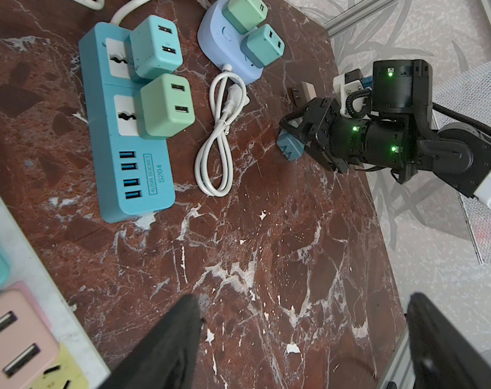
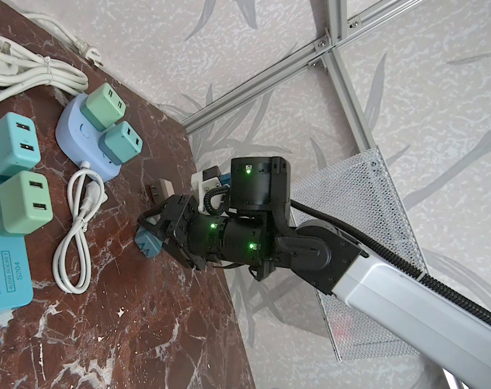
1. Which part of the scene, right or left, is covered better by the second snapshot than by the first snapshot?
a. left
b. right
b
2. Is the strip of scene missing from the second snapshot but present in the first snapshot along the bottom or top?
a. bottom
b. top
a
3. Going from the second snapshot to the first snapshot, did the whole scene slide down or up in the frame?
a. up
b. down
a
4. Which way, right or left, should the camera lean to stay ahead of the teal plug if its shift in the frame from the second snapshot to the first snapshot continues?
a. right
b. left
a
